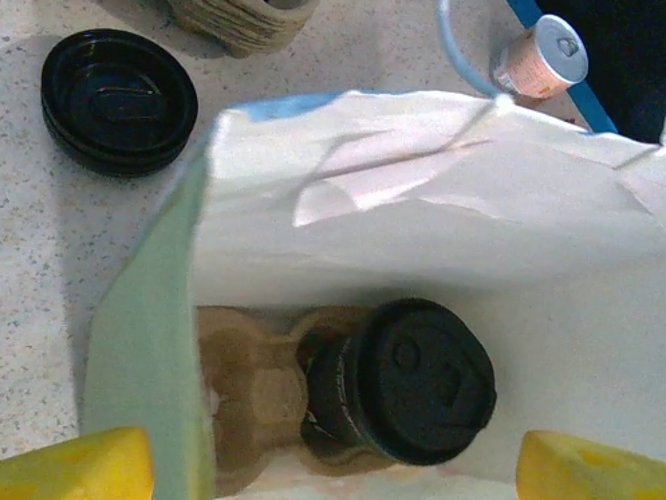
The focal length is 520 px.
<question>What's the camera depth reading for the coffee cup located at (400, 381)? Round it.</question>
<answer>26 centimeters</answer>
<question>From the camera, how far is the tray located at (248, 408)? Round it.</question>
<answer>29 centimeters</answer>
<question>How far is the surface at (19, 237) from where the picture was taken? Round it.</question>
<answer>31 centimeters</answer>
